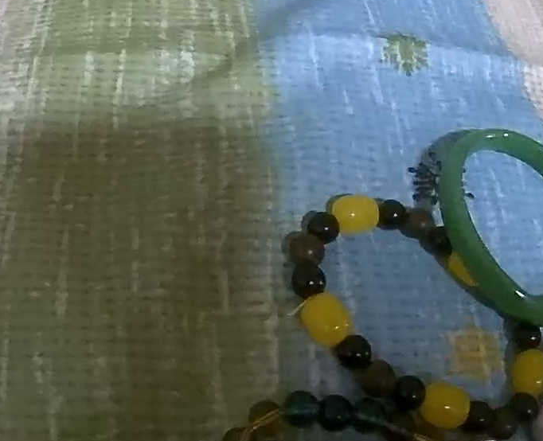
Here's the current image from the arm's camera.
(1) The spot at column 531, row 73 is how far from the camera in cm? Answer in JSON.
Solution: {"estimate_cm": 19.7}
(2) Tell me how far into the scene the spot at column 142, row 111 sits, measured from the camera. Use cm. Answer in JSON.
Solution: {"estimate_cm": 15.9}
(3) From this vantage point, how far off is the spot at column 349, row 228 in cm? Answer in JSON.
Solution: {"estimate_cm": 14.7}
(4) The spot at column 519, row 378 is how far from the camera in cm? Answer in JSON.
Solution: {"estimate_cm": 13.3}
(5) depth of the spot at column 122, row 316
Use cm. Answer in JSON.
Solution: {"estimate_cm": 12.4}
